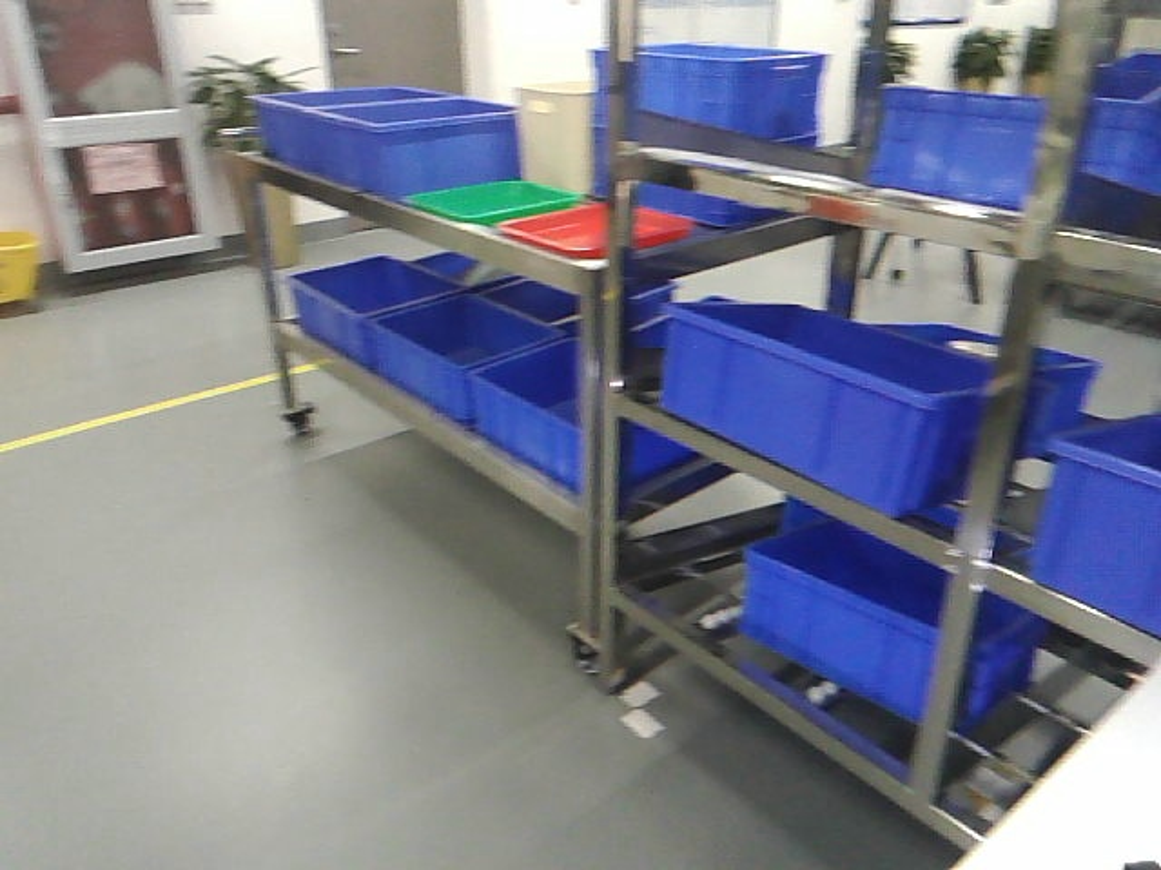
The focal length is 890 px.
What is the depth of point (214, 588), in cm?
218.8
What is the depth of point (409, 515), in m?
2.371
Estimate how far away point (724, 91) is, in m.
1.760
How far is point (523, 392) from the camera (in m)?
2.121
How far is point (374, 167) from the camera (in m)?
2.038
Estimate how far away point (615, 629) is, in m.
1.995
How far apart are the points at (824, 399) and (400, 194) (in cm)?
122.3
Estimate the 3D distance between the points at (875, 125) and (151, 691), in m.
1.794
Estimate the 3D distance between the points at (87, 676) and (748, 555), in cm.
139.2
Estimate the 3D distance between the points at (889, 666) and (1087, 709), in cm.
65.2
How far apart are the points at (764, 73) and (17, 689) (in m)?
1.940
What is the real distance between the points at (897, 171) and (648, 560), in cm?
88.6
